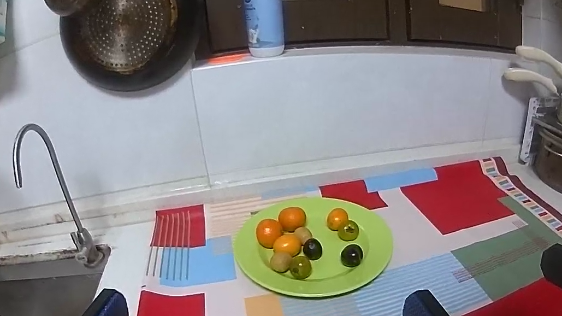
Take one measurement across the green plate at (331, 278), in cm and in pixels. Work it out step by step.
Real size ≈ 21.7 cm
Edge pixels: (233, 247), (392, 247)
Apparent size = 392 − 233 = 159 px
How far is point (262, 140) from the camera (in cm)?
55.6
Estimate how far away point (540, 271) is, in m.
0.348
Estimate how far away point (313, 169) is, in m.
0.588
